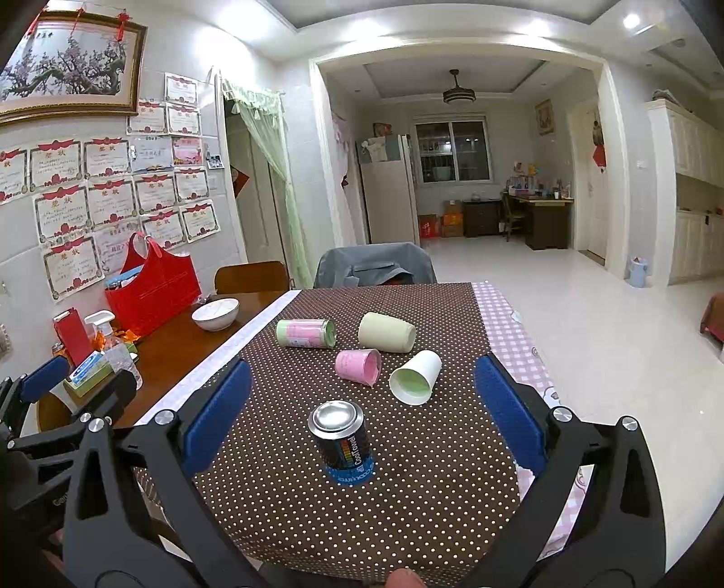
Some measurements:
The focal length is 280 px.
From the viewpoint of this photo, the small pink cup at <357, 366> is 473mm away.
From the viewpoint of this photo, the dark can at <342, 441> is 263mm away.
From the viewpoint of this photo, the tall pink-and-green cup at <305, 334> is 610mm away.
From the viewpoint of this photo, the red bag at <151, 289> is 843mm away.
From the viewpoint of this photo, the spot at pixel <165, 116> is 1010mm away.
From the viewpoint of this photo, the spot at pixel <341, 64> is 2156mm away.
